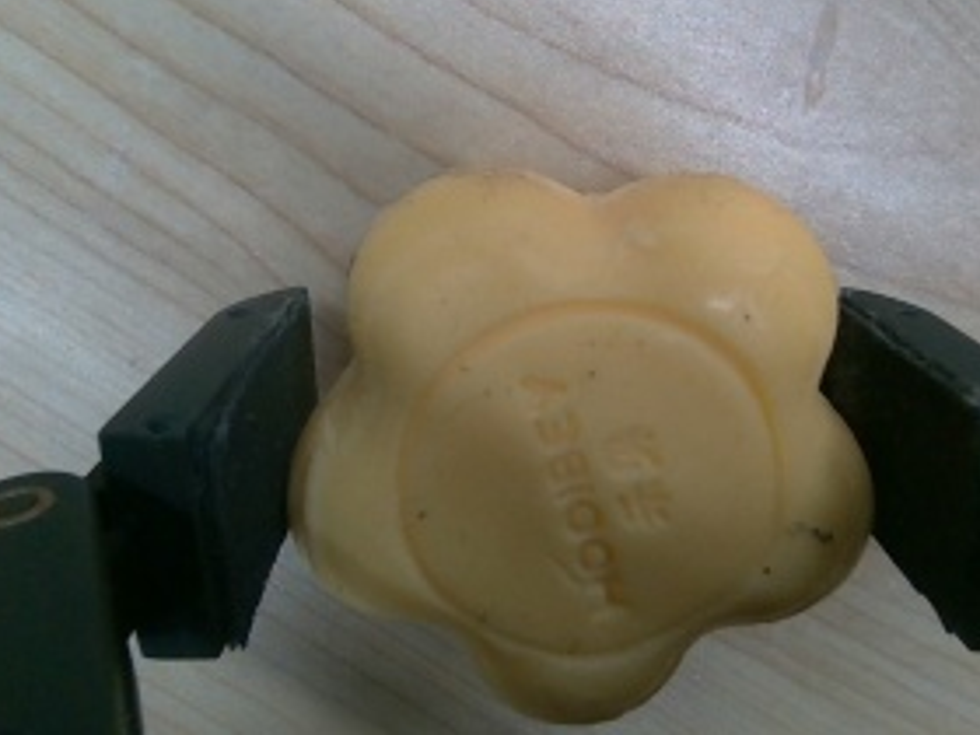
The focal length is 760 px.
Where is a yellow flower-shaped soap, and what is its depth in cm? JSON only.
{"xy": [582, 481], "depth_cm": 6.4}
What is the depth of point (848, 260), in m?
0.104
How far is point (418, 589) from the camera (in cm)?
7.0
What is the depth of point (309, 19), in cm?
9.6
